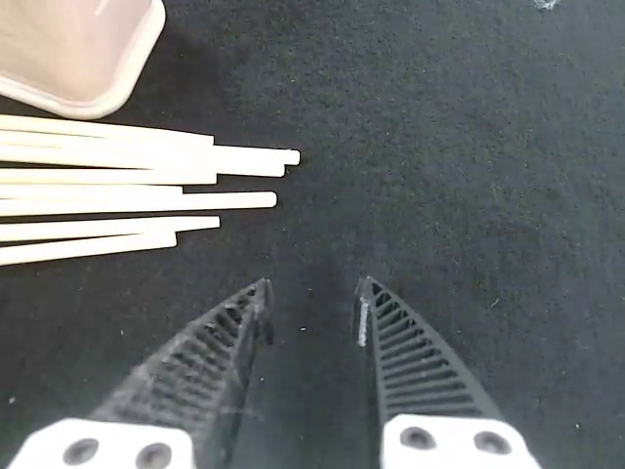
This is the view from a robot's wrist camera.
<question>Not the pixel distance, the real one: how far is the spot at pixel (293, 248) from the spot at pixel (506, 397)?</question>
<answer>Around 10.1 centimetres.</answer>
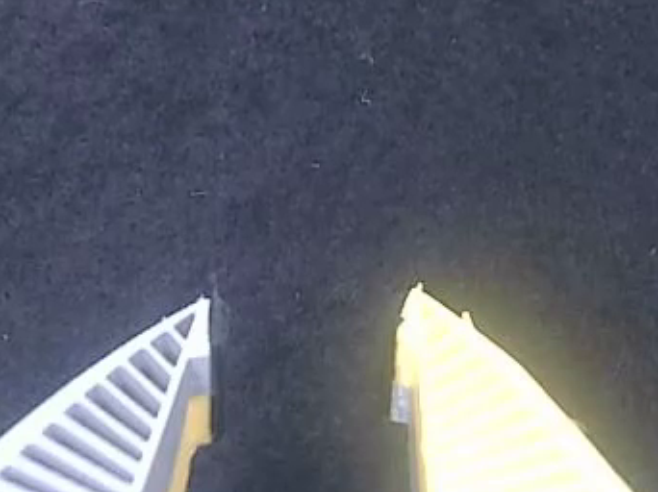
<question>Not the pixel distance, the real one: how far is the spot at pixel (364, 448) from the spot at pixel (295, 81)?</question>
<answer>Around 7.2 centimetres.</answer>
